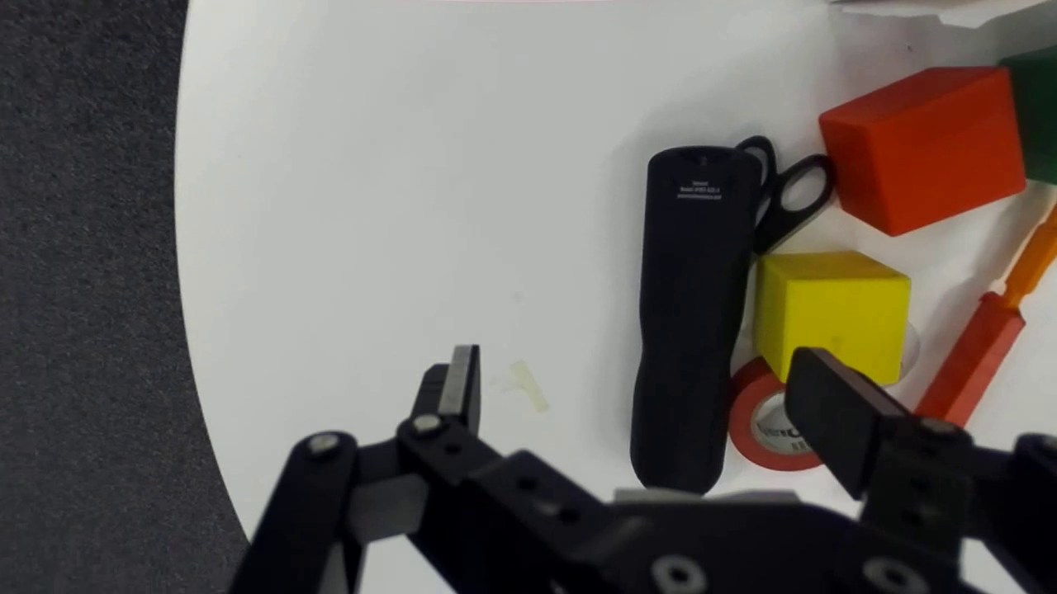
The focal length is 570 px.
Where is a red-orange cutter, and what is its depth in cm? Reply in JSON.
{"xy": [966, 364], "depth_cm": 28.1}
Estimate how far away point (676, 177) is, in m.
0.254
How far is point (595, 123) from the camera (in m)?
0.274
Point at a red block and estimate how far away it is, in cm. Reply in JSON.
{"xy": [933, 153], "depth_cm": 21.7}
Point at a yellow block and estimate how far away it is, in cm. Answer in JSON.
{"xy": [846, 317], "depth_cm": 24.1}
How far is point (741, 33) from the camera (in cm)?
25.3
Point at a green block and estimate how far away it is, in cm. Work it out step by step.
Pixel: (1032, 108)
Endpoints: (1028, 52), (1028, 177)
Apparent size = 177 - 52 = 125 px
True size ≈ 5.0 cm
Distance from the camera = focal length * true size / apparent size = 570 * 5.0 / 125 = 22.8 cm
